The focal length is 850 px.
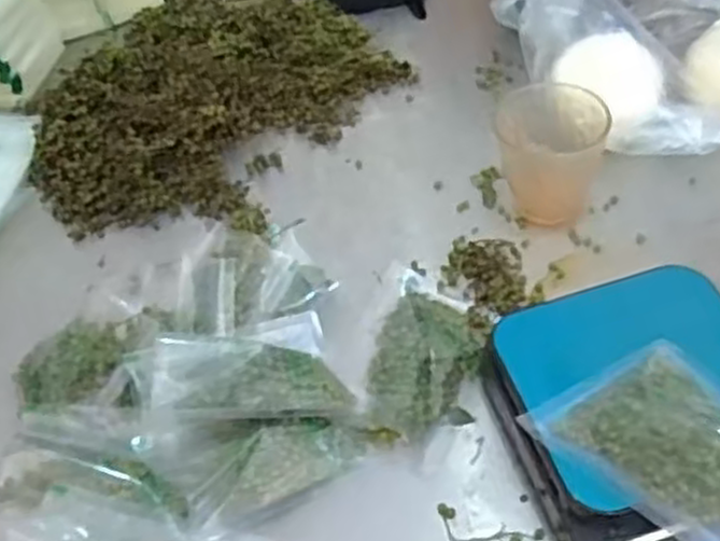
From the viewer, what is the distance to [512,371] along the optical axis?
50.3 cm

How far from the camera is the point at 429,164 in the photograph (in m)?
0.719

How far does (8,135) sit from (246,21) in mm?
247

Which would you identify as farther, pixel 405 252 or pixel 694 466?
pixel 405 252

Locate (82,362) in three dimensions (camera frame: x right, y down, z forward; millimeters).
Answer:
(-179, 59, 556)

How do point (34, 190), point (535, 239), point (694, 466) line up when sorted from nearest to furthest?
1. point (694, 466)
2. point (535, 239)
3. point (34, 190)

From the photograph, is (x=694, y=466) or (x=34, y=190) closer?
(x=694, y=466)

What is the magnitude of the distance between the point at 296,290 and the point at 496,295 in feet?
0.471

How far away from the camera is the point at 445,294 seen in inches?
24.36

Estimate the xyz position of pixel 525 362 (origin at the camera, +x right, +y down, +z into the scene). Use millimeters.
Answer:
(99, 55, 507)

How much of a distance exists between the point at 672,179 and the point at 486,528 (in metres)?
0.336

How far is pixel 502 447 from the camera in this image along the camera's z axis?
52.9 centimetres

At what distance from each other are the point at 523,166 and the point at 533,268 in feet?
0.249

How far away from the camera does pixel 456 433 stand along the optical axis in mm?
542

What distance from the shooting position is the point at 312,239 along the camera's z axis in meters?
0.674

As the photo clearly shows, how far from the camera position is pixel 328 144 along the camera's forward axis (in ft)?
2.476

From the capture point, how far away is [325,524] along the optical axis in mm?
514

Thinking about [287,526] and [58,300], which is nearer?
[287,526]

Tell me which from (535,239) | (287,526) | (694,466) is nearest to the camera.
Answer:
(694,466)

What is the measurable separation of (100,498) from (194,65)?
1.341 ft

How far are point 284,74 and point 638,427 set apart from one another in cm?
48.5

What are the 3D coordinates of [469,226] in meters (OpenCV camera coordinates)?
(0.086, -0.034, 0.666)

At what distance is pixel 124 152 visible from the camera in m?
0.713
